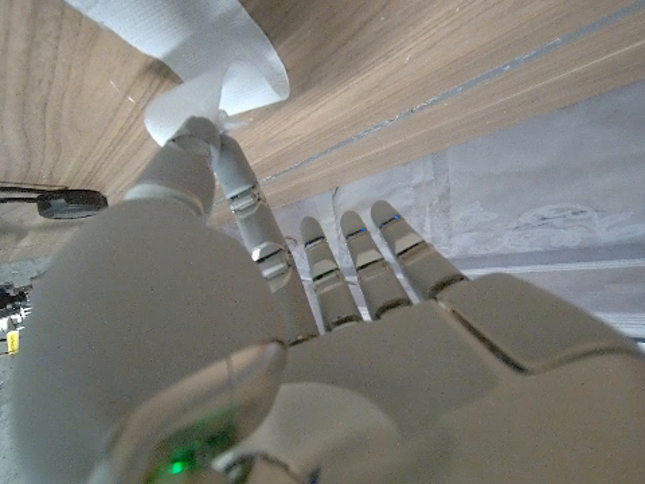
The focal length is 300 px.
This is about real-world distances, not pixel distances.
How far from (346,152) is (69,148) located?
305 mm

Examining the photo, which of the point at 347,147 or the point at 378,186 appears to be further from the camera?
the point at 378,186

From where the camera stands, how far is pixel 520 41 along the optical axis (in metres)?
0.233

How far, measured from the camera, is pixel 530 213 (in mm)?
476

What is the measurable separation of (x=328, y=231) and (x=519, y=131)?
0.392 m

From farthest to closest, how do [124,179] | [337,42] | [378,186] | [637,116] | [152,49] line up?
[378,186]
[637,116]
[124,179]
[337,42]
[152,49]

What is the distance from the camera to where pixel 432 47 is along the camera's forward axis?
0.208m

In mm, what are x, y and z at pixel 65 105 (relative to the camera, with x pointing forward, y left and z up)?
(166, 150, 73)

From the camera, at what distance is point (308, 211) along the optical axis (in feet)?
2.448

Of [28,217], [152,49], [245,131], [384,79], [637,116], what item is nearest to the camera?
[152,49]

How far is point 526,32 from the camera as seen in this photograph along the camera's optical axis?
0.222 m

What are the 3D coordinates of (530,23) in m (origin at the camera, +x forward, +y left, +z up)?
(0.211, -0.136, 0.133)

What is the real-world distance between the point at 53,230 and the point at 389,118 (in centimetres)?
52.8

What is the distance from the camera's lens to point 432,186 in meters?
0.559

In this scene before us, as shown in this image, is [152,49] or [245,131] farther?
[245,131]

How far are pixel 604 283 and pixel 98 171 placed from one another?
2.030 ft

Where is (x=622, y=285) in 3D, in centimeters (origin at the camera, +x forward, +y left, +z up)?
(41.5, -38.9, -5.3)

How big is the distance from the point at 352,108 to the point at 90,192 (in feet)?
0.960

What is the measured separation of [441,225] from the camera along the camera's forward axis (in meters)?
0.550

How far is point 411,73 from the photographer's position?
0.238m

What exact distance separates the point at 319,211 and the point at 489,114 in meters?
0.401

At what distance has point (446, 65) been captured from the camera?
24.0cm

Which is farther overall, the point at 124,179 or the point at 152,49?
the point at 124,179
